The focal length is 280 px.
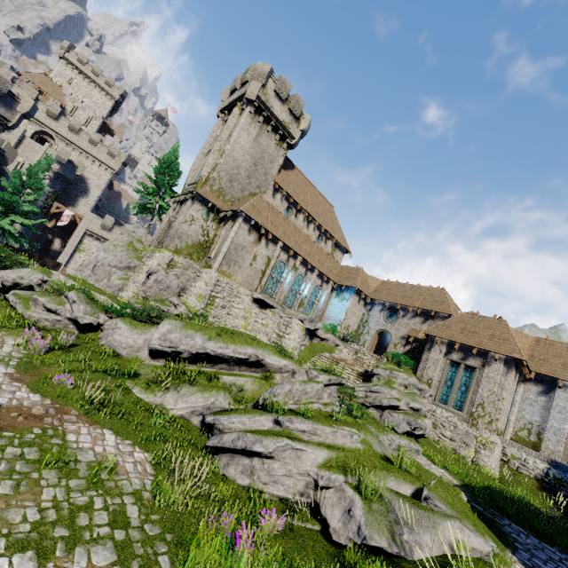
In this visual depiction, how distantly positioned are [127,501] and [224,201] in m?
24.4

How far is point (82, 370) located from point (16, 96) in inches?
1407

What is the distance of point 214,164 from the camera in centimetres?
2647

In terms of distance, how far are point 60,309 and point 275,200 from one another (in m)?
22.0

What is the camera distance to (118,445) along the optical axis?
7.88 m

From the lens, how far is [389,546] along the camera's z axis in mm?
6285

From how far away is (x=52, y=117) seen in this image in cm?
4441

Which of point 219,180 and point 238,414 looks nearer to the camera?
point 238,414

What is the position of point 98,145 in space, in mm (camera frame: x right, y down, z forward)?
(-31784, -23705, 48781)

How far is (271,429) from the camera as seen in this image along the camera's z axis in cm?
962

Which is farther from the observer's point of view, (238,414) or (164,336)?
(164,336)

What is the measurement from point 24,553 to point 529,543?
12.7 metres

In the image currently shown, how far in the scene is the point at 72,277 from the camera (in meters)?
23.2

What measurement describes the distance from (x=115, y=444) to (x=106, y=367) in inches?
173

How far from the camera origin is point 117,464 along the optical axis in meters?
7.13

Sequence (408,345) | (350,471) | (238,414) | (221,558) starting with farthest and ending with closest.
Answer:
1. (408,345)
2. (238,414)
3. (350,471)
4. (221,558)

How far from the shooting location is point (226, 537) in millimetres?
6371

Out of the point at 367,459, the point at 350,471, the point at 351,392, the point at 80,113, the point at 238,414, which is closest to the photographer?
the point at 350,471

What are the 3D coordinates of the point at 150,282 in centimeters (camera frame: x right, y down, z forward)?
(-1024, -10, 2177)

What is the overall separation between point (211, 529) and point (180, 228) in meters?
22.3

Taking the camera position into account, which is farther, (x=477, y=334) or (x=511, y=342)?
(x=477, y=334)

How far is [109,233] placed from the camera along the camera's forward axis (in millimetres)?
46312

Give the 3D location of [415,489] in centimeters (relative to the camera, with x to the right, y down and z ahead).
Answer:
(365, 569, 786)
